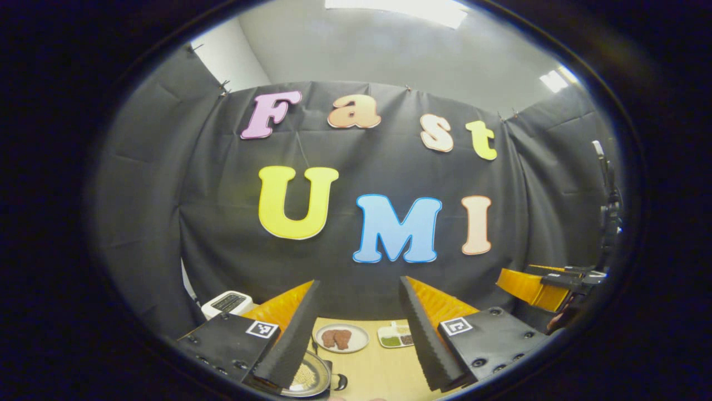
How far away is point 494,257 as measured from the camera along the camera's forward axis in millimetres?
689

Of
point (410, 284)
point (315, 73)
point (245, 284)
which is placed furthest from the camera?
point (315, 73)

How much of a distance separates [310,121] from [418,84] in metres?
1.98

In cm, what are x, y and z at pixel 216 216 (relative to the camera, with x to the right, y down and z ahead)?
(-66.6, 7.4, 65.2)

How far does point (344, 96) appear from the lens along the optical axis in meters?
0.78

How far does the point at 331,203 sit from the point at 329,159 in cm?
21.3

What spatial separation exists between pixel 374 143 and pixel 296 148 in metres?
0.34

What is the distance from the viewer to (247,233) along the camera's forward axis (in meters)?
0.66

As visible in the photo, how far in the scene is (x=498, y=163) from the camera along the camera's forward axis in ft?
2.46

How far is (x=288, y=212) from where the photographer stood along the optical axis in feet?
2.26

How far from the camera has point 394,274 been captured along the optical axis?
67.9 cm

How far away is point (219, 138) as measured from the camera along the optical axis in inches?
27.63

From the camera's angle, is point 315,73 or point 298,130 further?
point 315,73

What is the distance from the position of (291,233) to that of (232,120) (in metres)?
0.81

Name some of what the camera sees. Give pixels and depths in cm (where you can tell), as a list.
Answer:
- white toaster (228,303): 42.4 cm
- steel pot (307,379)

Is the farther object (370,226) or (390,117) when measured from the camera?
(390,117)

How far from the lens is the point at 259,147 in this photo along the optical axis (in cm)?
71.2

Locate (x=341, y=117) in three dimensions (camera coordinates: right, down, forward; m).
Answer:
(-0.068, -0.461, 0.761)
